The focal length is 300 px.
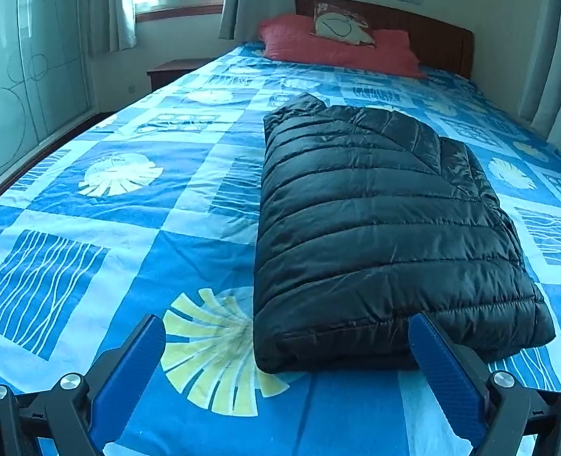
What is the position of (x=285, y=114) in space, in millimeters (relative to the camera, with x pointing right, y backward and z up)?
(7, -440, 175)

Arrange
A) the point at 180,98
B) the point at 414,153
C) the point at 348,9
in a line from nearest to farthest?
1. the point at 414,153
2. the point at 180,98
3. the point at 348,9

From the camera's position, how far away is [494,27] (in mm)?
1070

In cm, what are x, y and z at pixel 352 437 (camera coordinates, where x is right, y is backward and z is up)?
(4.8, -16.5, -14.3)

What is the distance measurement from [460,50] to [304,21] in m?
0.993

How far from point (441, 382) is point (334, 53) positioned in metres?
1.469

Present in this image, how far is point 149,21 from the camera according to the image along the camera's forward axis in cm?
158.3

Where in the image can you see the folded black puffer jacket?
(378,228)

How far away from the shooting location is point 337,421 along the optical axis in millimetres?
175

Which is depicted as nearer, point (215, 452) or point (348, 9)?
point (215, 452)

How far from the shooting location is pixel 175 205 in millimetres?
354

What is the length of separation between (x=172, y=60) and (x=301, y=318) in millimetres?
2099

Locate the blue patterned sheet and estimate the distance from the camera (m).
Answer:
(53, 199), 0.348 m

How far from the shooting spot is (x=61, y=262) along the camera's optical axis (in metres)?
0.267

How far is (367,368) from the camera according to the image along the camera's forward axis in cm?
20.2

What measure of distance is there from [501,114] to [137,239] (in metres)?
1.384

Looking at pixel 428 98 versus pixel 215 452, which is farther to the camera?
pixel 428 98

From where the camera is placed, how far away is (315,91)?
828 mm

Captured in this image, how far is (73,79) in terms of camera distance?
5.573 ft
